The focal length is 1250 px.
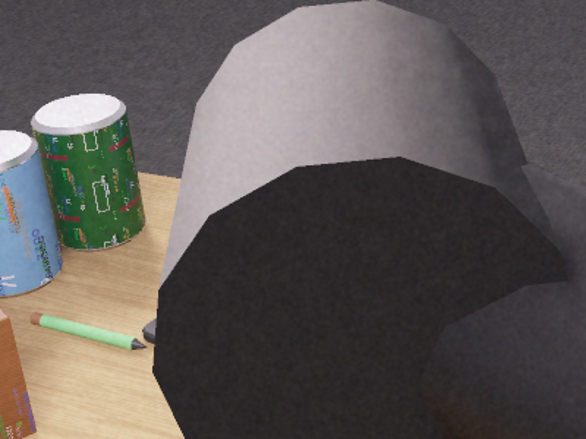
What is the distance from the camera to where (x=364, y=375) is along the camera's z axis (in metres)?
0.316

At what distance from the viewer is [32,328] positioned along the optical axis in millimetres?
921

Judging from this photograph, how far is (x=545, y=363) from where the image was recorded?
0.299m

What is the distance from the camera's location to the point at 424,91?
0.332 m

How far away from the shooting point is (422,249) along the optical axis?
11.76 inches

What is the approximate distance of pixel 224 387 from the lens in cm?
31.8

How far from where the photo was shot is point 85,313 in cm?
93.1

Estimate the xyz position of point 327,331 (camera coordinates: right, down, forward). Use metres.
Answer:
(0.009, 0.028, 0.310)

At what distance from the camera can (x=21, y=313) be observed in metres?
0.941

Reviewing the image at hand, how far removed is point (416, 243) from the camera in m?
0.298
